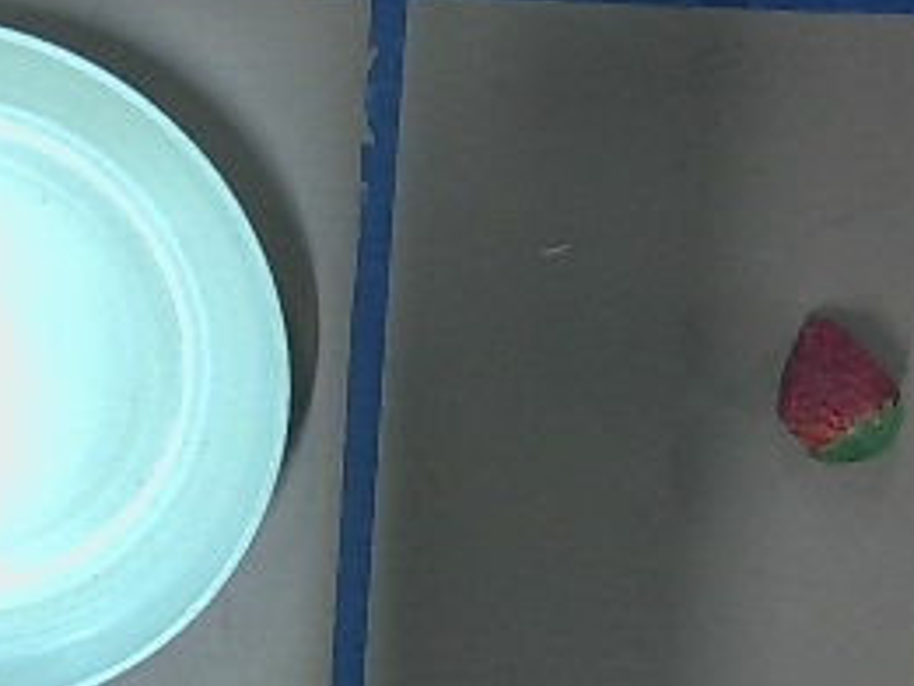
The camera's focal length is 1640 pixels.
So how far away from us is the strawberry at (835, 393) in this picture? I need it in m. About 0.440 m.
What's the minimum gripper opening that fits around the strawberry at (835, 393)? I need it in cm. About 3.5 cm.
